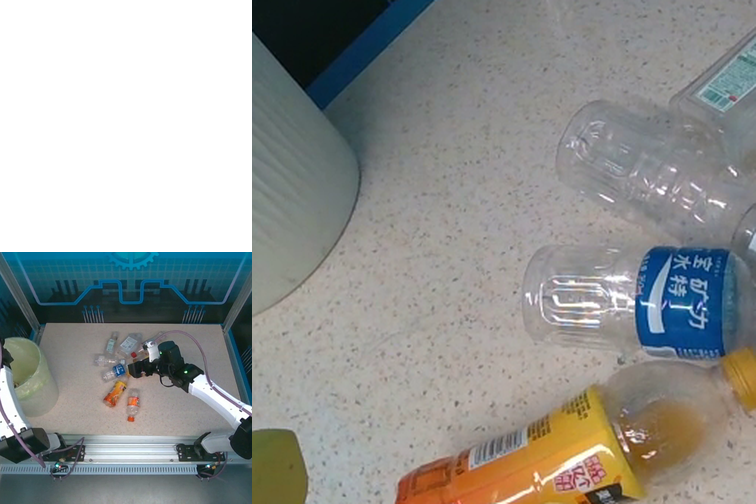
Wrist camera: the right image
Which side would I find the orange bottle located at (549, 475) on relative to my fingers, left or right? Left
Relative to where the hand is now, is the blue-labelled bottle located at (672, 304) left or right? Right
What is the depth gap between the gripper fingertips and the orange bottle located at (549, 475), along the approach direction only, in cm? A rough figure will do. Roughly 13 cm
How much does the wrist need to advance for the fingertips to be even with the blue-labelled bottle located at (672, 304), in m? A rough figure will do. Roughly 0.19 m
